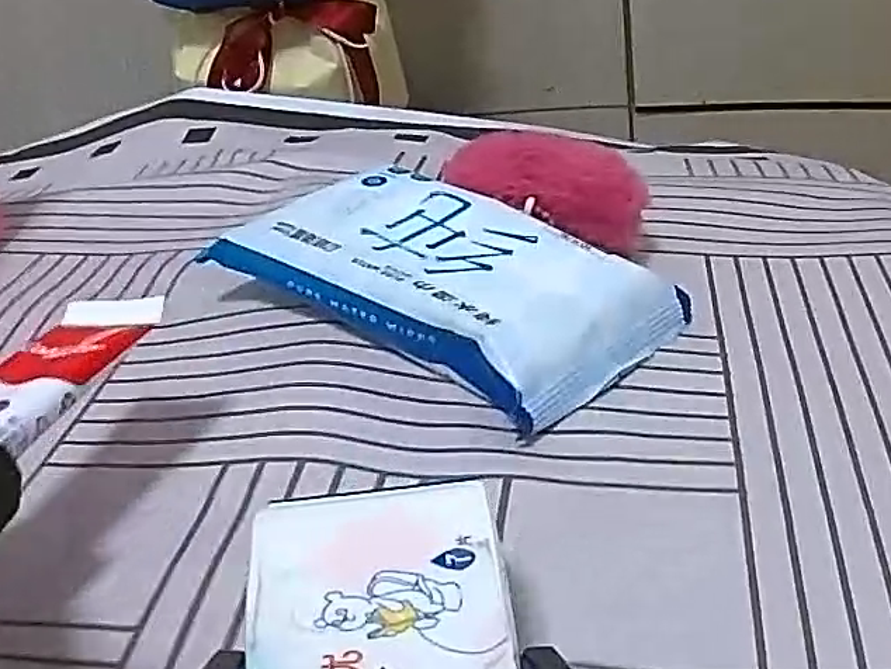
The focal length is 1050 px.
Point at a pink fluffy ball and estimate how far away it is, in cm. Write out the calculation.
Location: (586, 189)
Opposite edges: (472, 140), (643, 214)
Apparent size = sqrt((643 - 472)^2 + (214 - 140)^2) = 186 px
Real size ≈ 6.1 cm
Depth = focal length * real size / apparent size = 1050 * 6.1 / 186 = 34.4 cm
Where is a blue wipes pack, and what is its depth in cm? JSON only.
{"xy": [453, 278], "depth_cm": 28.4}
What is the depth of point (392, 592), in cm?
14.9
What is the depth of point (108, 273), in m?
0.380
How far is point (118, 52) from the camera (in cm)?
101.0
